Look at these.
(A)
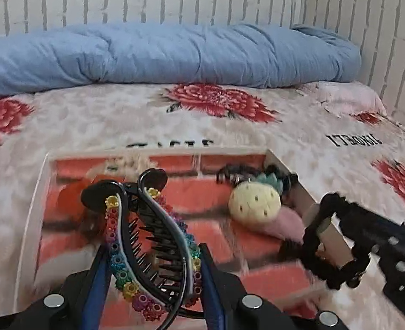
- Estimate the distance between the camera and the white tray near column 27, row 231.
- Roughly 0.190 m from the viewpoint.
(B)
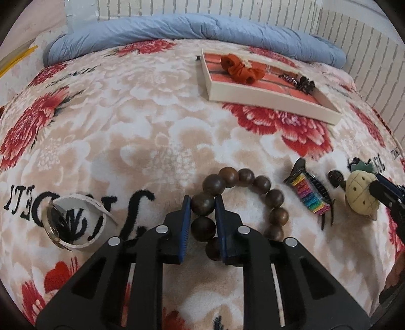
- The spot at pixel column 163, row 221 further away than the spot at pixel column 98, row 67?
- no
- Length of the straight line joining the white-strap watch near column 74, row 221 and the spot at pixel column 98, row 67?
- The distance is about 0.450 m.
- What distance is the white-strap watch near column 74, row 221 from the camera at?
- About 0.110 m.
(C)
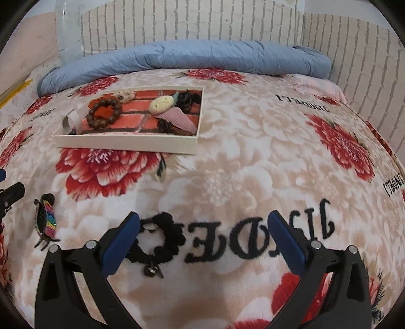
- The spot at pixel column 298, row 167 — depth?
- Depth: 0.229 m.
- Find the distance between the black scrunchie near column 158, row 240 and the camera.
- 0.150 m or so.
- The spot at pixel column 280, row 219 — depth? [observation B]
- Estimated at 0.123 m.
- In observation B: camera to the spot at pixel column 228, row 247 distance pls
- Roughly 0.067 m.
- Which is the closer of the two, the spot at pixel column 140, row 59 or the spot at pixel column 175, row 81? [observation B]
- The spot at pixel column 175, row 81, I think.
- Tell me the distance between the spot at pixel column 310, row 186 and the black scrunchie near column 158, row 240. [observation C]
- roughly 0.228 m
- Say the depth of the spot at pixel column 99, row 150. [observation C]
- It's about 0.240 m away.
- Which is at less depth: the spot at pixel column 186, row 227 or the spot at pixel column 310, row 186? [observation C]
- Closer: the spot at pixel column 186, row 227
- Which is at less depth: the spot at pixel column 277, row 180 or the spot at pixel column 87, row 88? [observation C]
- The closer one is the spot at pixel column 277, row 180.
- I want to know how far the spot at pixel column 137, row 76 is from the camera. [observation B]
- The spot at pixel column 137, row 76 sits about 0.277 m away.
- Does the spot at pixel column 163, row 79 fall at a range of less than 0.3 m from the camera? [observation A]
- no
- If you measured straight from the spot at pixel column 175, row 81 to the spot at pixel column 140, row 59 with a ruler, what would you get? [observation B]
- Just about 0.205 m.
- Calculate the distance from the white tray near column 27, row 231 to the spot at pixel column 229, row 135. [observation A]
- I get 0.377 m.
